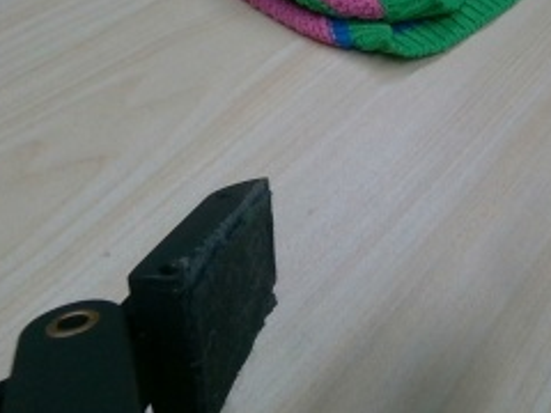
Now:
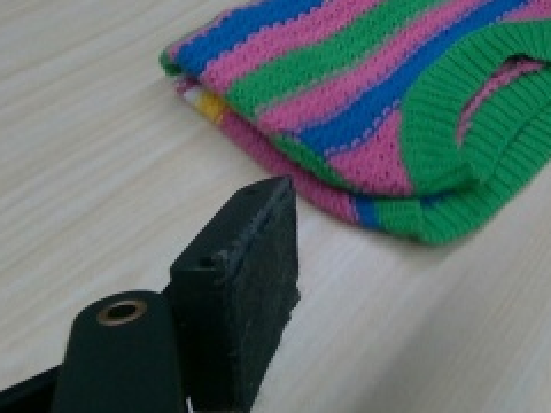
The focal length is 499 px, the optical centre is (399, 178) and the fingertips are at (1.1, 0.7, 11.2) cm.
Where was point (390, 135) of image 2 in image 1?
out of view
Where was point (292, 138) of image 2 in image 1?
out of view
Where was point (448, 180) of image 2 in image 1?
[415, 4]
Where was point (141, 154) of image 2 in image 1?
out of view
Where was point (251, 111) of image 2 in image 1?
out of view
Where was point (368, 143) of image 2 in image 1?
out of view
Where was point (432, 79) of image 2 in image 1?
out of view
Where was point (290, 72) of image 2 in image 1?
out of view
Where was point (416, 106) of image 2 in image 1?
out of view
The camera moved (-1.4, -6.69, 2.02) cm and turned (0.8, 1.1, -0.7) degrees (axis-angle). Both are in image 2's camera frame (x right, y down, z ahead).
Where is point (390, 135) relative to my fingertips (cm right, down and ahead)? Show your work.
Same point in image 1: out of view, so can't triangulate
Depth ≈ 18.5 cm
Right of the camera = (x - centre x) × depth / focal length = (390 - 399) × 18.5 / 499 = -0.3 cm
Down from the camera = (y - centre y) × depth / focal length = (135 - 178) × 18.5 / 499 = -1.6 cm
Offset = (right, down, depth) - fingertips = (-0.3, -1.6, 18.5) - (1.1, 0.7, 11.2) = (-1.4, -2.3, 7.3) cm
Between the fingers? no
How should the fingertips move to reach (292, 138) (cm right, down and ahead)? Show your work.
Same point in image 1: out of view, so can't triangulate
Depth ≈ 17.2 cm
Right of the camera = (x - centre x) × depth / focal length = (292 - 399) × 17.2 / 499 = -3.7 cm
Down from the camera = (y - centre y) × depth / focal length = (138 - 178) × 17.2 / 499 = -1.4 cm
Offset = (right, down, depth) - fingertips = (-3.7, -1.4, 17.2) - (1.1, 0.7, 11.2) = (-4.8, -2.1, 6.0) cm
Between the fingers? no
